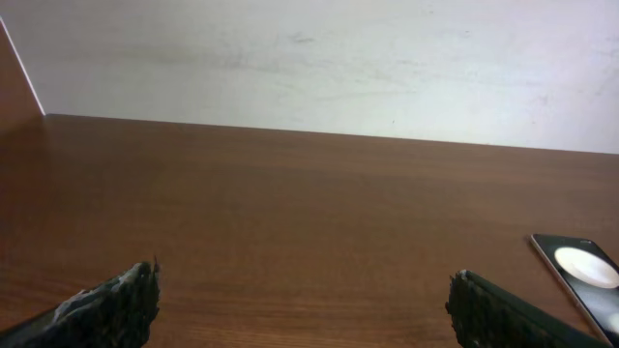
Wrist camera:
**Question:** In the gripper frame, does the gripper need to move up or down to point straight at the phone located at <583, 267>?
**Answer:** Down.

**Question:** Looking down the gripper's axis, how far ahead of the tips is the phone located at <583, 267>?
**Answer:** 18.8 cm.

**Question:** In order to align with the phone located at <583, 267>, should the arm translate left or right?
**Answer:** Right.

